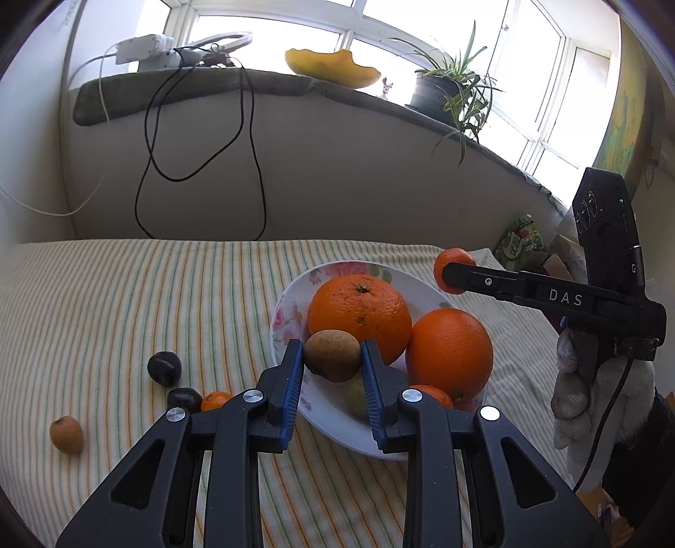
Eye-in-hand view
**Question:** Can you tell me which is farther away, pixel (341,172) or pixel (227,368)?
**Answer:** Pixel (341,172).

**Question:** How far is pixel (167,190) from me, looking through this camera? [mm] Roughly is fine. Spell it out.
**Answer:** Three hundred sixty-three millimetres.

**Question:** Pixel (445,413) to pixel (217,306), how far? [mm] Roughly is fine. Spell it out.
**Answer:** One hundred eighty-nine millimetres.

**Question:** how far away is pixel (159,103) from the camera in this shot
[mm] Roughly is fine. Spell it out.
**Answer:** Two hundred fifty-three millimetres.

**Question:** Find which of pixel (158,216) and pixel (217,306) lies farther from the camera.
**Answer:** Pixel (158,216).

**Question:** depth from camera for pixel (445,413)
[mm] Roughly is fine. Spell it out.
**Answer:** Sixty-six millimetres.

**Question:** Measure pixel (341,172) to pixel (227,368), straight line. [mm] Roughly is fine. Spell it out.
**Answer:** Four hundred millimetres.

